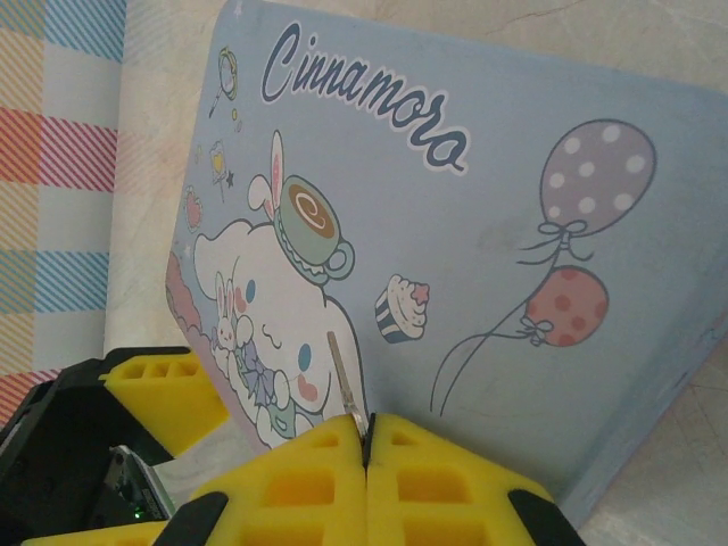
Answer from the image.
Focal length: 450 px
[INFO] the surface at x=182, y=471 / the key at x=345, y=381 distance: 35.6 cm
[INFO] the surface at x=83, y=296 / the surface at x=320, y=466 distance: 68.4 cm
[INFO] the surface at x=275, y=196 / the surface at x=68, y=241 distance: 60.6 cm
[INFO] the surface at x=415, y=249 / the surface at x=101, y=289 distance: 67.9 cm
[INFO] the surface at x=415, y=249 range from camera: 9.0 cm
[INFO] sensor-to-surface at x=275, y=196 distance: 13.0 cm
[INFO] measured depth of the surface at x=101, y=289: 64.8 cm
